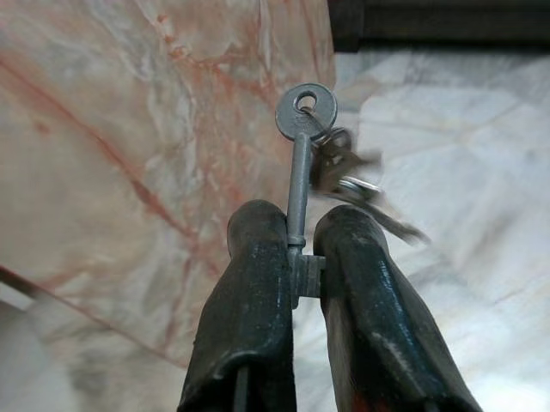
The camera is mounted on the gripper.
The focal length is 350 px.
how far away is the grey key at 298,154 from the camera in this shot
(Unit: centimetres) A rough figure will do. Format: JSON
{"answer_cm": 10}
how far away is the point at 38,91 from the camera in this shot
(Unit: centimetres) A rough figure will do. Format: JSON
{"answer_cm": 29}
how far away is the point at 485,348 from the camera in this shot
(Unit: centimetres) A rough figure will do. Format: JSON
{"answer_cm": 76}
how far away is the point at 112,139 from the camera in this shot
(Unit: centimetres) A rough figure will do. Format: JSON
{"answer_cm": 37}
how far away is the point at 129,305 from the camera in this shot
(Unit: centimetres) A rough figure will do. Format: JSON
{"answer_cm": 43}
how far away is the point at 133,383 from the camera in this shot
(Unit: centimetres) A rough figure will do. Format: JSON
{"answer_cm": 87}
